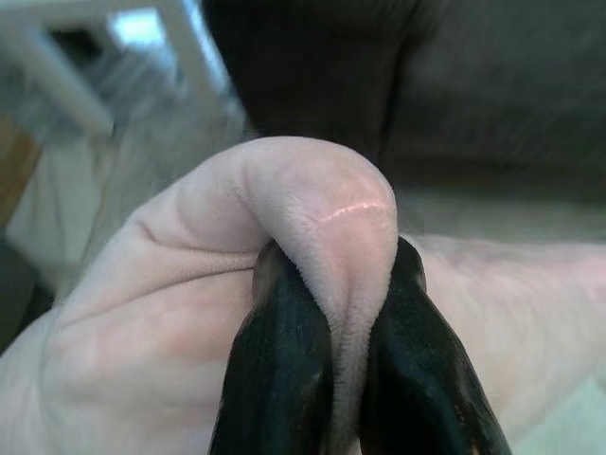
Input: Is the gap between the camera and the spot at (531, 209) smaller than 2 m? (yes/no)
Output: yes
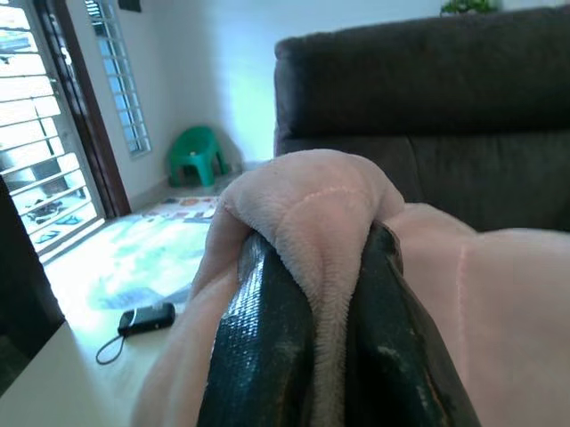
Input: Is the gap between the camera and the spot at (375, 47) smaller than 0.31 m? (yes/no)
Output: no
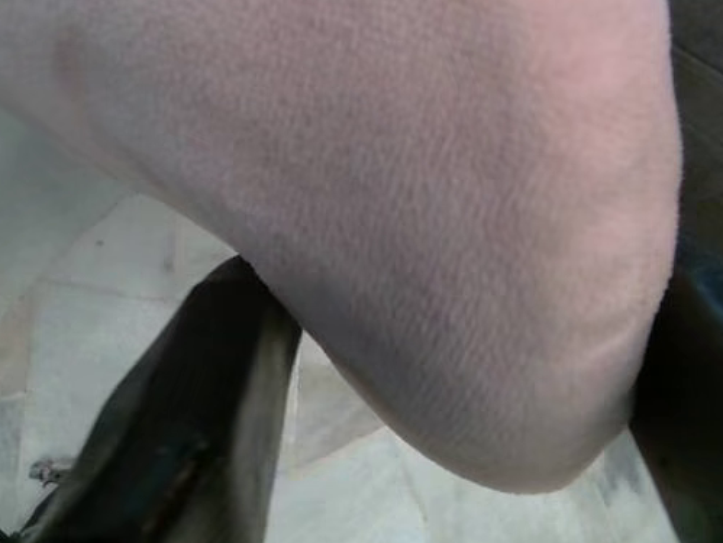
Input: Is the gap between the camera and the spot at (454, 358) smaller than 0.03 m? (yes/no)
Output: no
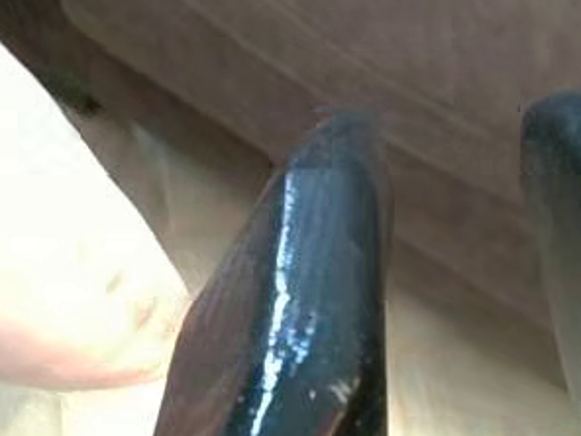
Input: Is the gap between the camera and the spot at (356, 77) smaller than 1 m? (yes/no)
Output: yes
